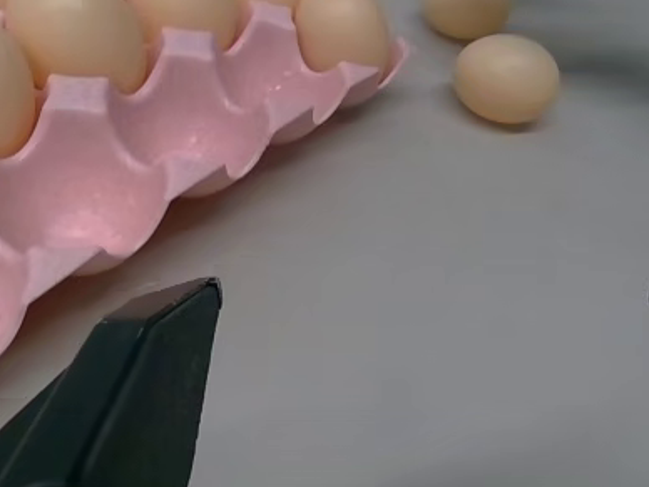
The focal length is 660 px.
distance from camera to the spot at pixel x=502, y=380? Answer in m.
0.20
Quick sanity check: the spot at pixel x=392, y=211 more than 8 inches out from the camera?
Yes
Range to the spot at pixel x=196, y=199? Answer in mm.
232
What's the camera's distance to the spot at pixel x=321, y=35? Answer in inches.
10
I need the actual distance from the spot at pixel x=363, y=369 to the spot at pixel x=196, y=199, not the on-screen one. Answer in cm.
9
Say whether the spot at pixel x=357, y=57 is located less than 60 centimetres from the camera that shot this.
Yes
